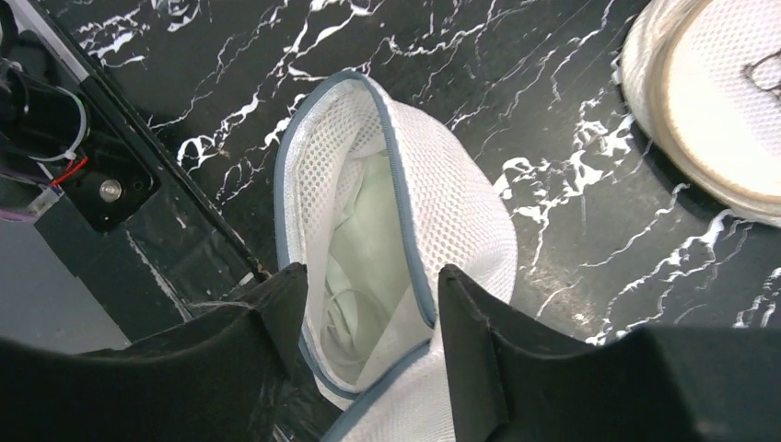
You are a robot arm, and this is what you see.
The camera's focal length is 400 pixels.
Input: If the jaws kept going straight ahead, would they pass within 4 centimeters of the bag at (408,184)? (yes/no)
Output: yes
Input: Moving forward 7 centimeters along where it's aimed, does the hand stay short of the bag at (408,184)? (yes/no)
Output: no
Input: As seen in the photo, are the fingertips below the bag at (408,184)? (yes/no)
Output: yes
